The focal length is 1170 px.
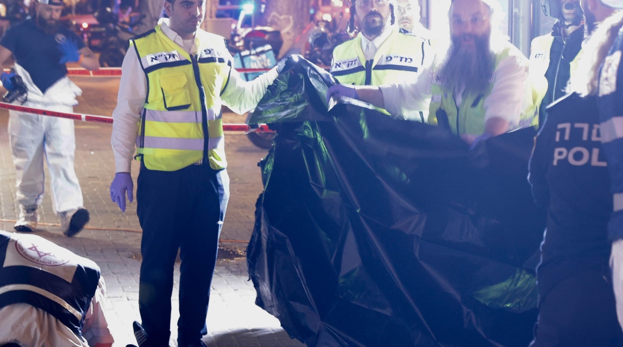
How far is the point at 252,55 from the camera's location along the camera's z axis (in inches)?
763

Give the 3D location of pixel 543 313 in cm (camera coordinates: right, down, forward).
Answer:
(76, 46, 391)

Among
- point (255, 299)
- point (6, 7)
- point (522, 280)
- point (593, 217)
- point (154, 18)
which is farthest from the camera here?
point (6, 7)

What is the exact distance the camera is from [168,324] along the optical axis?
6.20 m

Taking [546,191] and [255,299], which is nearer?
[546,191]

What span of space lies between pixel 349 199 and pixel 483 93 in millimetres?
830

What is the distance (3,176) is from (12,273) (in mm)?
9447

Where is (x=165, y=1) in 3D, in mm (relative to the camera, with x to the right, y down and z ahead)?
(-784, -928, 6305)

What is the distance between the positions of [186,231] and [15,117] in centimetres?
461

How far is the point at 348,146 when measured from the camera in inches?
236

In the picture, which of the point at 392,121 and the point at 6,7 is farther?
the point at 6,7

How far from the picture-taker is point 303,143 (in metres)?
6.13

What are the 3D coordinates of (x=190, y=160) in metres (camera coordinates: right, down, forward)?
(-0.64, -0.07, 6.20)

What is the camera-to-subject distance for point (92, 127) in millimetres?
20058

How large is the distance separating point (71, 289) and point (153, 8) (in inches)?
1049

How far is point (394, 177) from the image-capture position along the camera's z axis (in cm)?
582

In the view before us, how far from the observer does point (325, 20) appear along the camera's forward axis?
77.9 feet

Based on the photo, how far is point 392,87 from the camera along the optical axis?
623 cm

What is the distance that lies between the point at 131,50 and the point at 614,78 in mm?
3323

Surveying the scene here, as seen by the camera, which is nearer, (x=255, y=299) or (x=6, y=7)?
(x=255, y=299)

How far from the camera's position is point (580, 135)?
3787 mm

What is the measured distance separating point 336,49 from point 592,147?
4284mm

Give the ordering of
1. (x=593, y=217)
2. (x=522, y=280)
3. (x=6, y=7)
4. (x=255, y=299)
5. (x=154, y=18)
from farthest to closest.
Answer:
(x=6, y=7), (x=154, y=18), (x=255, y=299), (x=522, y=280), (x=593, y=217)
